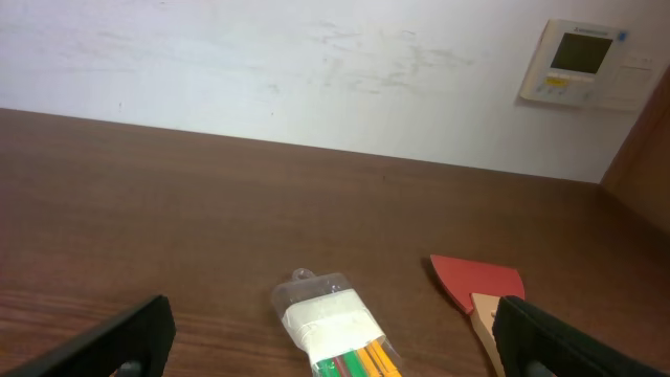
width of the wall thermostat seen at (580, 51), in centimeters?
14.2 centimeters.

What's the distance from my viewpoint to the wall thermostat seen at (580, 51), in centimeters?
54.1 centimeters.

